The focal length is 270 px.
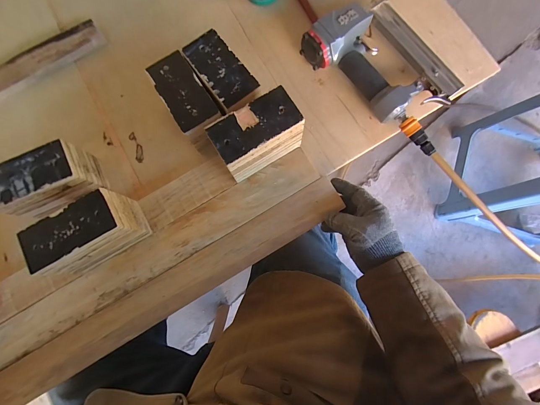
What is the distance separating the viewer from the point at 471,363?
0.966 feet

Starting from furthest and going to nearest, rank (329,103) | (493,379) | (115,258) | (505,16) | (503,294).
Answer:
1. (505,16)
2. (503,294)
3. (329,103)
4. (115,258)
5. (493,379)

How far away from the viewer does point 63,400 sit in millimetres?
461

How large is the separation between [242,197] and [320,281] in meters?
0.19

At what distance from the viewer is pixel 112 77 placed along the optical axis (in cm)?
47.4

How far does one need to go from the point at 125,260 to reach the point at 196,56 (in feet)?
1.04

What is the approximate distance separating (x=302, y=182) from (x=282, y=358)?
0.25 m

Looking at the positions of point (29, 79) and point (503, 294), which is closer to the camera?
point (29, 79)

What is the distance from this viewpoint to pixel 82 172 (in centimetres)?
37.7

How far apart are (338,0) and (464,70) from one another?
0.26 meters

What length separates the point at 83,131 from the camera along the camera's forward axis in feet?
1.49

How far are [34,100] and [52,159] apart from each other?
202mm

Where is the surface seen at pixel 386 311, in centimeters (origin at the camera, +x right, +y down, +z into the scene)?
(15.1, 14.1, 34.6)

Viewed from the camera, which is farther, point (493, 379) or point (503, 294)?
point (503, 294)

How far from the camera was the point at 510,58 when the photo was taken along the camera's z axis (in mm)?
1031

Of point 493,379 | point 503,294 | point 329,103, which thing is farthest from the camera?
point 503,294

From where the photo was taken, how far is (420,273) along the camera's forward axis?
0.34 metres

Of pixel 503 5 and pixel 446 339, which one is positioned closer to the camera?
pixel 446 339

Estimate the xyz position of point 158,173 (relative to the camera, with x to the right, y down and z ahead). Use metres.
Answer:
(-0.187, -0.048, 0.447)

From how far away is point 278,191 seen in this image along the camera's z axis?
418 mm

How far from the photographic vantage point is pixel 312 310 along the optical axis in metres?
0.41

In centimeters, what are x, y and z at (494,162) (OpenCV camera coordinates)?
(83.3, -15.0, 98.7)

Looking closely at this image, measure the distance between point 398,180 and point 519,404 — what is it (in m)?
0.84
